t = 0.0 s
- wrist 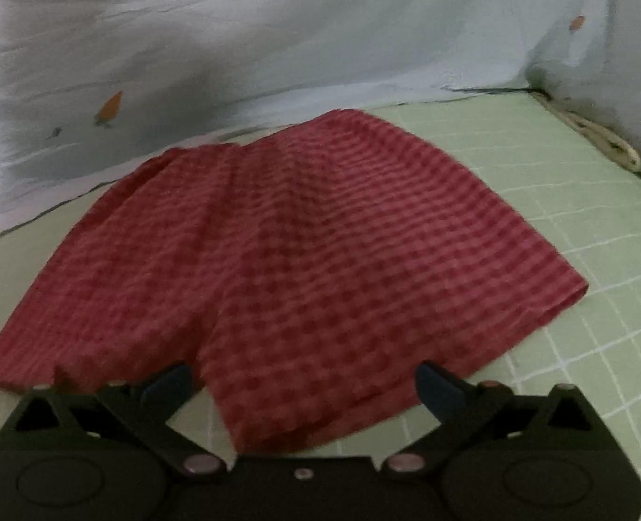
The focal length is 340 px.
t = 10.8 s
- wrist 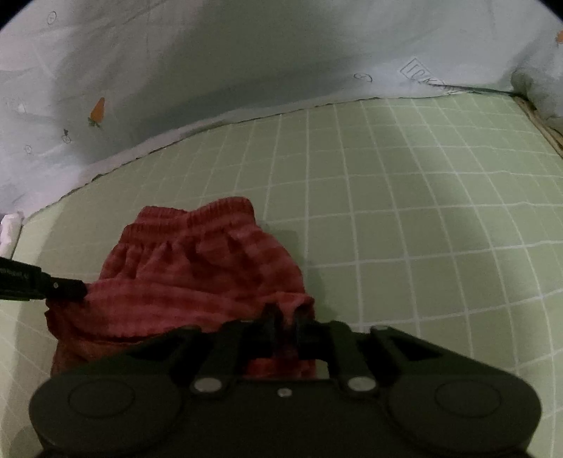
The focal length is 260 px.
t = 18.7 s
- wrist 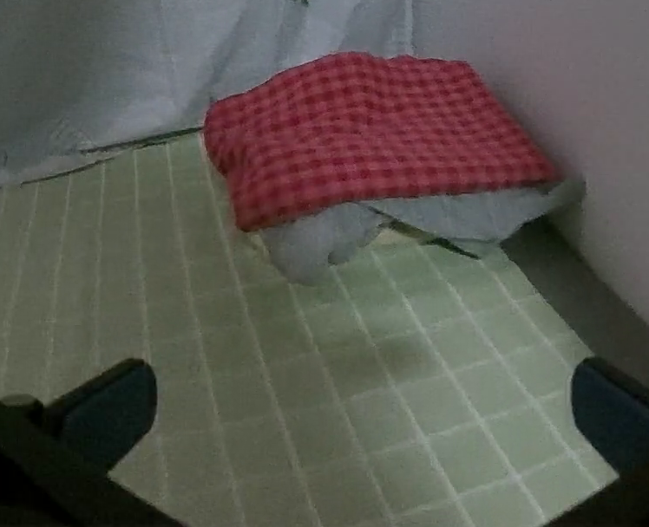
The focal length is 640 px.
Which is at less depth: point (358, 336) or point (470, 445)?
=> Point (470, 445).
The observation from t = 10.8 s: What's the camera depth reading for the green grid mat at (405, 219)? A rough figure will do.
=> ~20 cm.
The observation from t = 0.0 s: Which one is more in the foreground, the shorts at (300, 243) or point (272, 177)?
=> The shorts at (300, 243).
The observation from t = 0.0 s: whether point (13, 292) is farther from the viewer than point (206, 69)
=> No.
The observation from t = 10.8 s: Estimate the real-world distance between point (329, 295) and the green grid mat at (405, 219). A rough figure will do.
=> ~9 cm.
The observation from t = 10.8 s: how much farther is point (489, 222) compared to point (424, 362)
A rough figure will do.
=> ~12 cm.
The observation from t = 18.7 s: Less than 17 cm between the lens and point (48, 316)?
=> No.
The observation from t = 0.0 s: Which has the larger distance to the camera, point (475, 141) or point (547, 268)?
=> Point (475, 141).
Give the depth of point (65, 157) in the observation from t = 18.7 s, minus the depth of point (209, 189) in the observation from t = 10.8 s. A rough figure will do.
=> 36 cm.
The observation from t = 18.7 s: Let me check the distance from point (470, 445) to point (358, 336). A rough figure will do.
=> ~11 cm.
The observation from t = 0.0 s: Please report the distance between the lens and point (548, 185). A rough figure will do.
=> ~33 cm.
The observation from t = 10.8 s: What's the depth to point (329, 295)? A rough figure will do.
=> ~18 cm.
